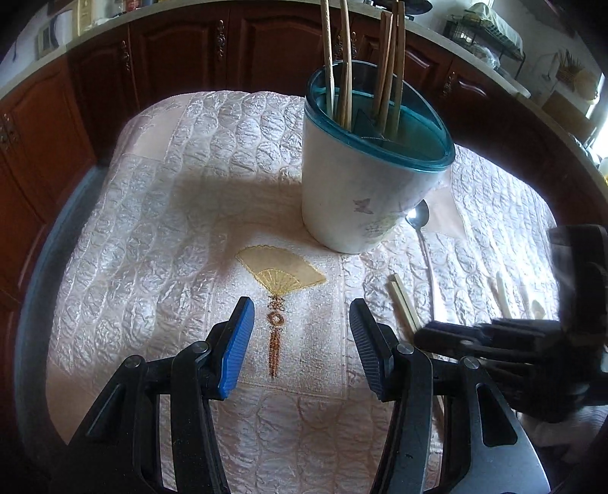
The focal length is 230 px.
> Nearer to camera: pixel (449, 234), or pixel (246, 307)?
Pixel (246, 307)
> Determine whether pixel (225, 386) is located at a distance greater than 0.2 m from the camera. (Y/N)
N
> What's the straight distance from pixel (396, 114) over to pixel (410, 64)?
Around 0.74 m
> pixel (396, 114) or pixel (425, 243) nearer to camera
Pixel (396, 114)
